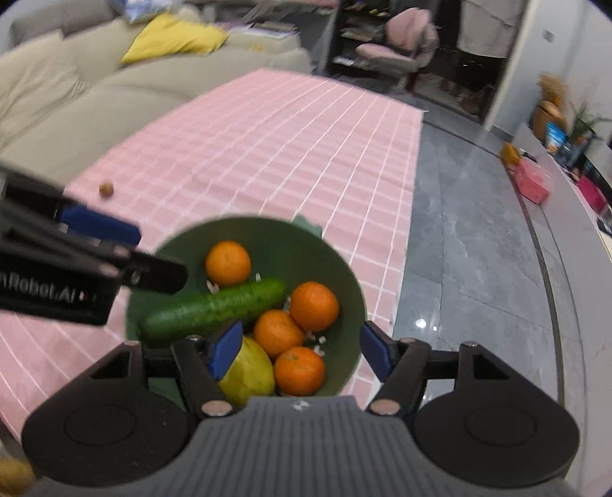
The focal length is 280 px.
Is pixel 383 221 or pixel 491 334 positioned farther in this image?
pixel 491 334

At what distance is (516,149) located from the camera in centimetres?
164.8

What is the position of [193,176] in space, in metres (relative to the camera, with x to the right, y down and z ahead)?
(-0.174, -0.132, 0.426)

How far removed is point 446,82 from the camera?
2.871m

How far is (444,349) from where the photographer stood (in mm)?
732

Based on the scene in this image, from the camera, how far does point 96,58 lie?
75.7 centimetres

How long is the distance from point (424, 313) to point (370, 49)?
190.6 cm

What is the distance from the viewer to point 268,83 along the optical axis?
76.4cm

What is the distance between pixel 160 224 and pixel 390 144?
1.640ft

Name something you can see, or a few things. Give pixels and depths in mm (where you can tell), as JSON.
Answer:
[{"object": "cucumber", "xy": [214, 310], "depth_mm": 227}, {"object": "yellow pear", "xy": [249, 375], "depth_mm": 202}, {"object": "beige sofa", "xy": [77, 95]}, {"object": "green bowl", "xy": [337, 267], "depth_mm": 256}]

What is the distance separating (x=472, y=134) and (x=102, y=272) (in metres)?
2.626

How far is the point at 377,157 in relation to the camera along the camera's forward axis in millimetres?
536

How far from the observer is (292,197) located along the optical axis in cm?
42.0

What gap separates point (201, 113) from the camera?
0.584 metres

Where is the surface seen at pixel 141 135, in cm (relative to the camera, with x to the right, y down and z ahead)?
(-34.5, -26.4, 50.6)

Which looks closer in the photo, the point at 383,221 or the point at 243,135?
the point at 383,221

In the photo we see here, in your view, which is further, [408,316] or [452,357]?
[408,316]

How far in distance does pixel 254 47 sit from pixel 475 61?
8.957ft
